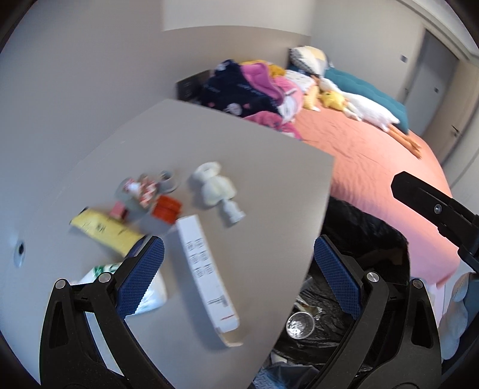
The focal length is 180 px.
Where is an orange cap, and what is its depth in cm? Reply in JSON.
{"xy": [167, 209], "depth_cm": 22.4}
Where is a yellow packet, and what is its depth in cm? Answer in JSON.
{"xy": [104, 232], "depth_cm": 20.3}
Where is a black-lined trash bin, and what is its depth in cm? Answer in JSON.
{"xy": [368, 236], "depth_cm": 40.4}
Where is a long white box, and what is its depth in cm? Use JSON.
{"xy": [206, 275], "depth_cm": 18.6}
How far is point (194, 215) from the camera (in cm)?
23.2
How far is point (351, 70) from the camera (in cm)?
187.9
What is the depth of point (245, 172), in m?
0.32
